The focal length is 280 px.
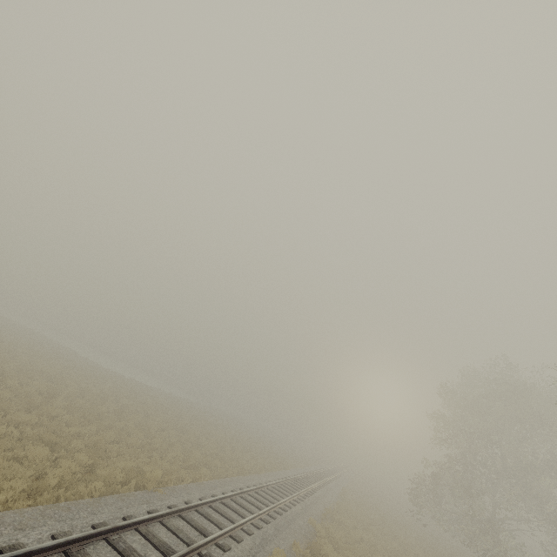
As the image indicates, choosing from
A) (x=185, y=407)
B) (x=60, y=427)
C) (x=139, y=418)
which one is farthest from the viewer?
(x=185, y=407)

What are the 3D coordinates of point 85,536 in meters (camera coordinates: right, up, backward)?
(-4.34, -5.81, -6.27)

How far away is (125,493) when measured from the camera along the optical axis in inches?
380

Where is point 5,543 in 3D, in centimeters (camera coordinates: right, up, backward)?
(-533, -518, -545)

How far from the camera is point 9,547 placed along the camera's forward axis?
5.32 meters

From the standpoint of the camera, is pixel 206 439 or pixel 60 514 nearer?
pixel 60 514

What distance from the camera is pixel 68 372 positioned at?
24.9 meters

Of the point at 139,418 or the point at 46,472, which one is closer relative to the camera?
the point at 46,472

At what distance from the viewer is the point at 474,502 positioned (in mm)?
21047

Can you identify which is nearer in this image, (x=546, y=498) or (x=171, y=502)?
(x=171, y=502)

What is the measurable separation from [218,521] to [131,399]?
70.2 ft

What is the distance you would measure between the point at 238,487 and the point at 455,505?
67.6ft

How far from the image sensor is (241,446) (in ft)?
94.8

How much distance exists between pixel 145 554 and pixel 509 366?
3286 cm

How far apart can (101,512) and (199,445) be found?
48.9 ft

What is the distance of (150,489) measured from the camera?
34.7 feet

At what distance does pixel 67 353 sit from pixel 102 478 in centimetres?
3324

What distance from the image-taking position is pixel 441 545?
2675 centimetres

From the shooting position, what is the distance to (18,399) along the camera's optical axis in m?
13.9

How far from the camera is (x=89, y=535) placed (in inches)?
250

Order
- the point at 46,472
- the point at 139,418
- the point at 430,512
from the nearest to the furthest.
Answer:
the point at 46,472, the point at 139,418, the point at 430,512
